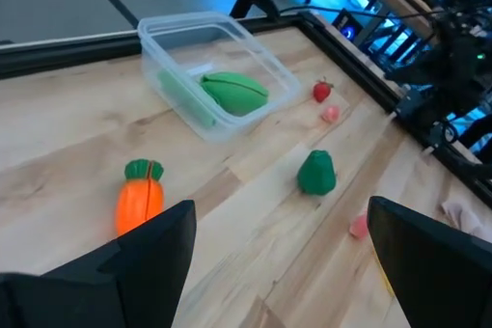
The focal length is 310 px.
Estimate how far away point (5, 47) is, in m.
0.309
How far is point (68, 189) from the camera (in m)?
0.270
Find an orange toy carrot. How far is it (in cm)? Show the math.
Pixel: (140, 201)
Endpoints: (120, 196), (163, 200)
Apparent span = √((163 − 120)² + (200 − 196)²) = 43 px
Physical span ≈ 3.5 cm
Distance = focal length × physical span ÷ apparent span = 310 × 3.5 ÷ 43 = 25.2 cm
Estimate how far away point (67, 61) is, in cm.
34.5
